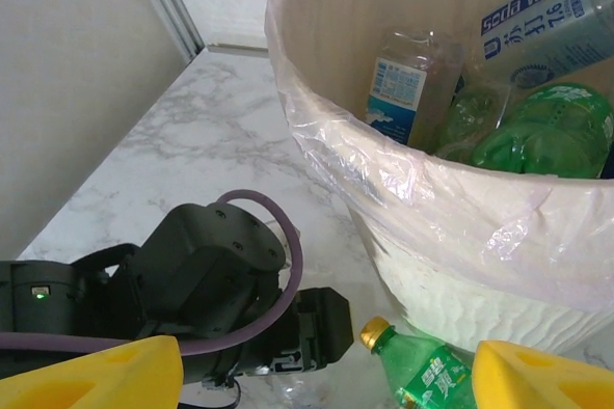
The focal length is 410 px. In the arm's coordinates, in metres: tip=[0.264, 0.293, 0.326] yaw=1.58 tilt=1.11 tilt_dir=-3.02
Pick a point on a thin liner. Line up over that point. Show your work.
Thin liner: at (408, 189)
Where the gripper would land: below the picture
Offset right in the picture ≈ 0.025 m
Offset up in the picture ≈ 0.063 m
Picture right, in the arm's axes = (cos(yaw), sin(yaw)) = (cos(1.58), sin(1.58)) = (-0.009, 1.000)
Picture up, in the arm's axes = (-sin(yaw), cos(yaw)) = (-1.000, -0.009)
Move = offset right · picture right + offset up · picture up = 0.025 · (-0.009, 1.000) + 0.063 · (-1.000, -0.009) = (-0.063, 0.024) m
Goal = tip + move = (0.264, 0.293) + (-0.063, 0.024) = (0.201, 0.317) m
Length of the move = √((-0.063)² + 0.024²) = 0.067 m
Lined up to begin with (within 0.02 m)? 0.067 ≥ 0.02, so no
